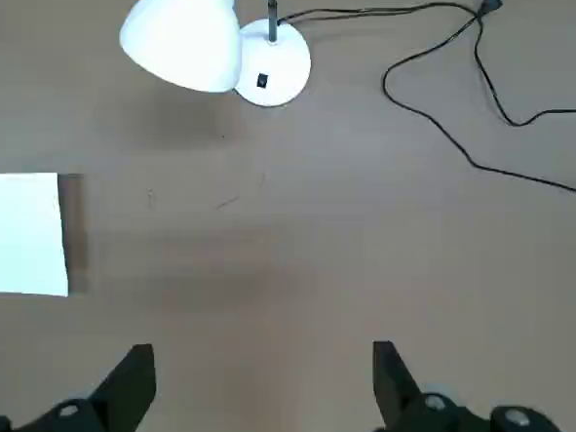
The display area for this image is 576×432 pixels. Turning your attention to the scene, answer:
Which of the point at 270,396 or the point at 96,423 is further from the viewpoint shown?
the point at 270,396

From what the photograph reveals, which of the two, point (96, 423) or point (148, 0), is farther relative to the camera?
point (148, 0)

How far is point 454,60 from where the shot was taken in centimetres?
61.9

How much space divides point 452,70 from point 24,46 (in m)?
0.715

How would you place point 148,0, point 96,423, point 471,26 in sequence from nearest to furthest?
point 96,423 < point 148,0 < point 471,26

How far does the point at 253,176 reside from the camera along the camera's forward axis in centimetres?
64.3

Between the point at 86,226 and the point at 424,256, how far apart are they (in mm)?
592

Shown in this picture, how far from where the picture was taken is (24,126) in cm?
63.8

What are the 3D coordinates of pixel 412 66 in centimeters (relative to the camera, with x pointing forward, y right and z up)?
(62.1, 20.7, 24.8)

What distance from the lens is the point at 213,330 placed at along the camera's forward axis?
0.671 metres

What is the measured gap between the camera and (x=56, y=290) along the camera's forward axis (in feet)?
2.162

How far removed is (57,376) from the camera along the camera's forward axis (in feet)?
2.237

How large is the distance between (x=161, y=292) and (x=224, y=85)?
1.415ft

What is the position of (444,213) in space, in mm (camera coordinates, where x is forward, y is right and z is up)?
(647, 269, 5)

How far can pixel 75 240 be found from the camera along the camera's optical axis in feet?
2.161

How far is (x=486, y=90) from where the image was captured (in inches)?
24.55

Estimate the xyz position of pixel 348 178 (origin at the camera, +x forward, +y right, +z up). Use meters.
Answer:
(0.643, 0.103, 0.063)

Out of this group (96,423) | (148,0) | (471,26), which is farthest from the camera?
(471,26)

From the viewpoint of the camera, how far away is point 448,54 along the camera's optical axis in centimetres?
61.8

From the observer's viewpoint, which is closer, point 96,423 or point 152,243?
point 96,423

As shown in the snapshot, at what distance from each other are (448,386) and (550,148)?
17.70 inches

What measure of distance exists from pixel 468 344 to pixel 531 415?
66.0 centimetres

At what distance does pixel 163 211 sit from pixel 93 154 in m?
0.153
